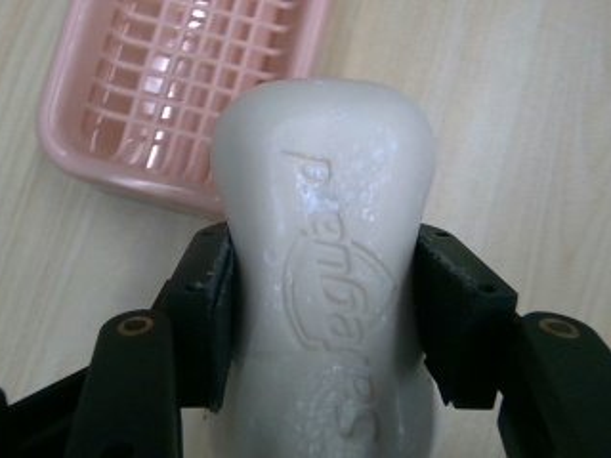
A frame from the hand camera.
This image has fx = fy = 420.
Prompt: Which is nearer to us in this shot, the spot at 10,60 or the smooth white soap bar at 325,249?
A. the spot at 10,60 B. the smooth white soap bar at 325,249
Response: B.

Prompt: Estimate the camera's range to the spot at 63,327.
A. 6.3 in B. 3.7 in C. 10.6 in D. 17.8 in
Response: A.

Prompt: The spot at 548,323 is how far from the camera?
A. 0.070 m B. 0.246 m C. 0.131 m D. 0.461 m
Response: A.

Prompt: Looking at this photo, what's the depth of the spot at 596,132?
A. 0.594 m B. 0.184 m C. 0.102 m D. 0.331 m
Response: B.

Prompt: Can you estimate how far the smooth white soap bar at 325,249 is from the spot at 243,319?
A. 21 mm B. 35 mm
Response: A.

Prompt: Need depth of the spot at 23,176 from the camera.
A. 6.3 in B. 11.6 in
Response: A.

